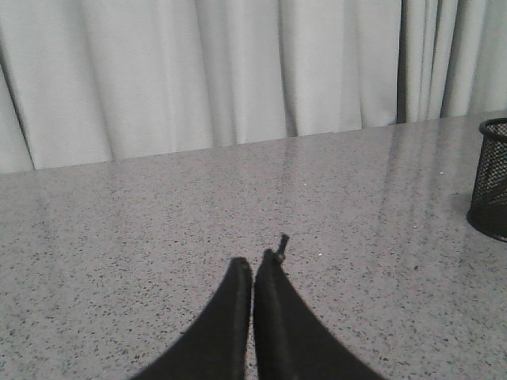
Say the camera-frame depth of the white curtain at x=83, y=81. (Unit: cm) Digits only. 52.8
